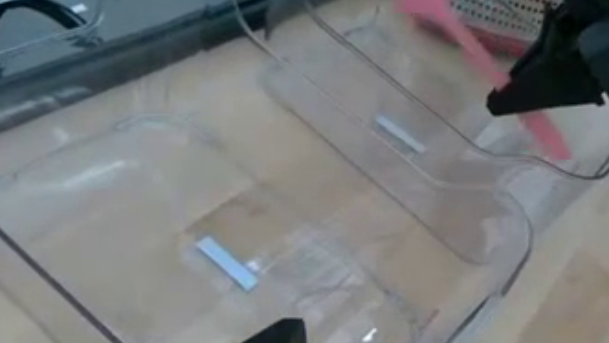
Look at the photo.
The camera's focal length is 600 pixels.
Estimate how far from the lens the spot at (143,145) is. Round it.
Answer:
38 cm
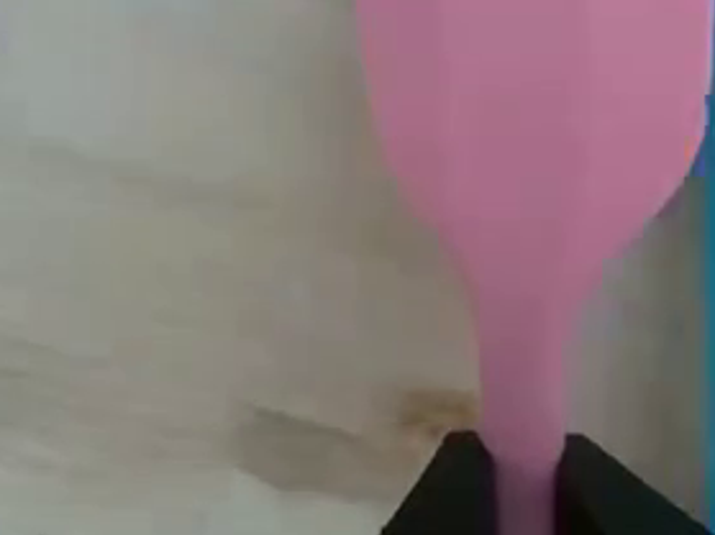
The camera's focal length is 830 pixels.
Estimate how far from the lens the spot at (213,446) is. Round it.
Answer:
13 cm
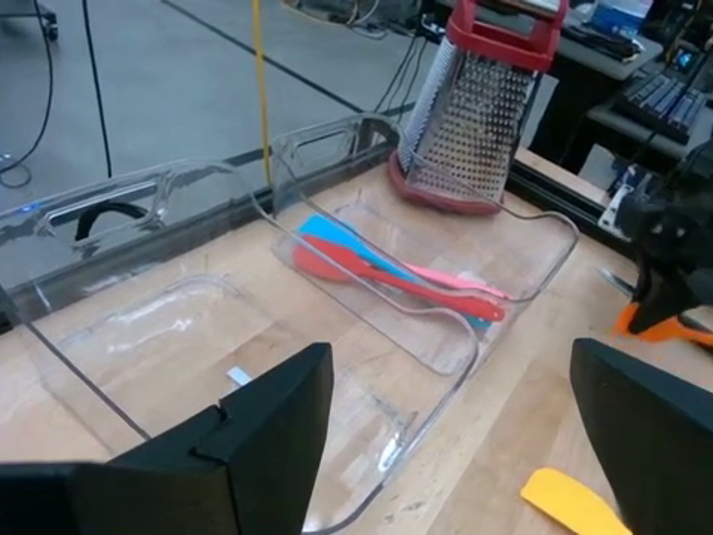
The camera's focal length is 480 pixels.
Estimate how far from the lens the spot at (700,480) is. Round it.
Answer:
6 cm
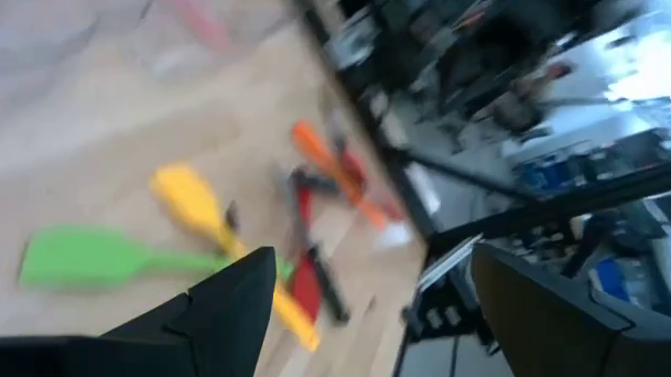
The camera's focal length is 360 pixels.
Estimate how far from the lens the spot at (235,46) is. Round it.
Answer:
44 cm
